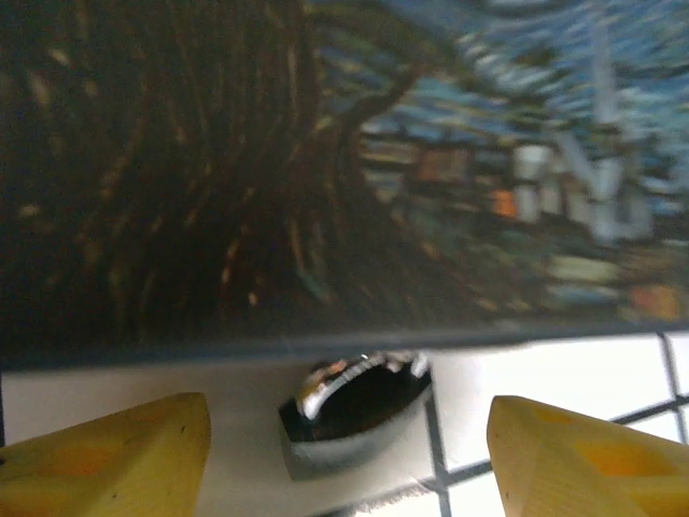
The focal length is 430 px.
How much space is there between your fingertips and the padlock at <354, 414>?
12 millimeters
